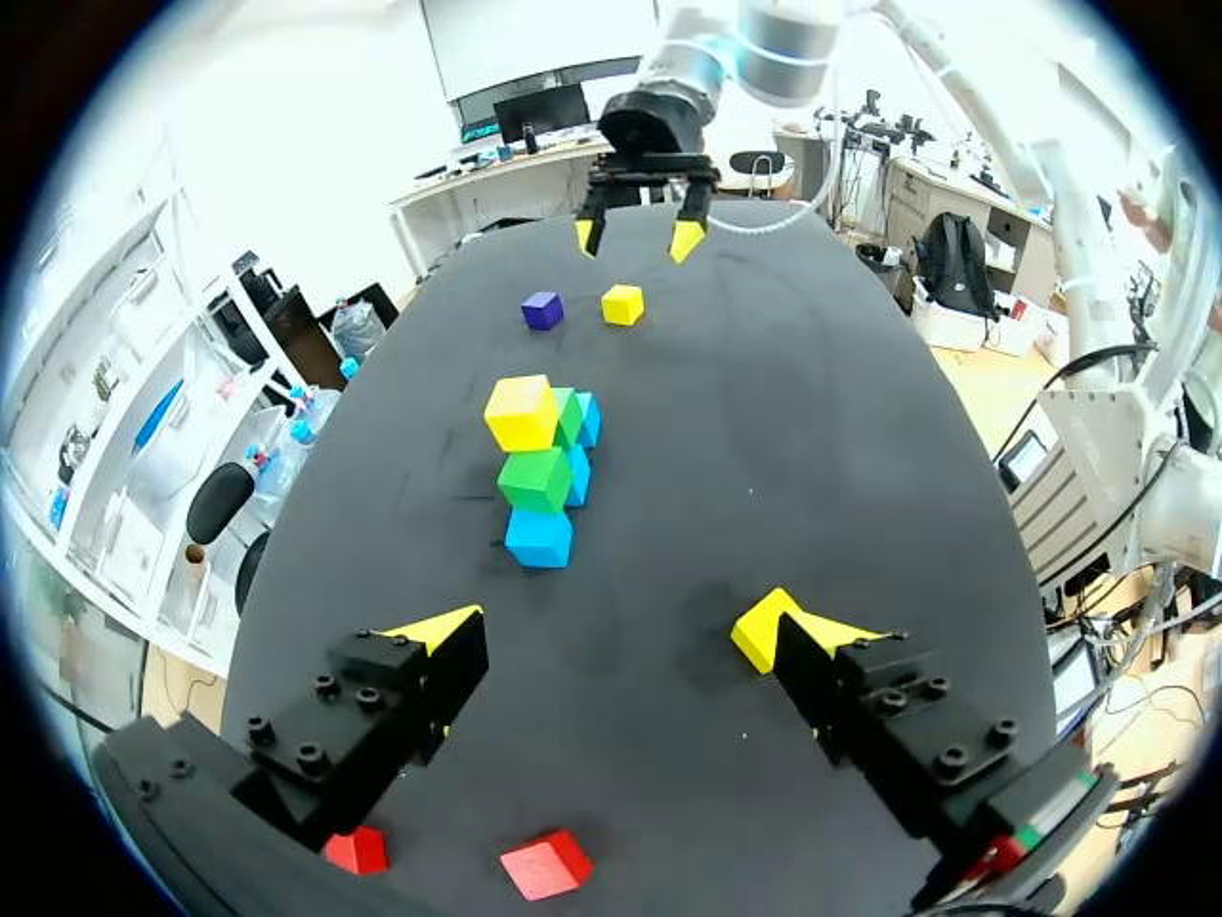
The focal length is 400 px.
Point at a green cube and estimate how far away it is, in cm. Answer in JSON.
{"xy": [537, 478], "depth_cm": 21.4}
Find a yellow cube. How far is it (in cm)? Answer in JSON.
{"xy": [524, 411], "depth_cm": 20.3}
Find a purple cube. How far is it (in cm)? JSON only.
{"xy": [545, 310], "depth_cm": 38.9}
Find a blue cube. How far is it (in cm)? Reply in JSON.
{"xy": [537, 539], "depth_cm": 22.3}
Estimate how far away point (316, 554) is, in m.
0.27
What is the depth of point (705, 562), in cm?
23.3
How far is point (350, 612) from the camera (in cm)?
23.8
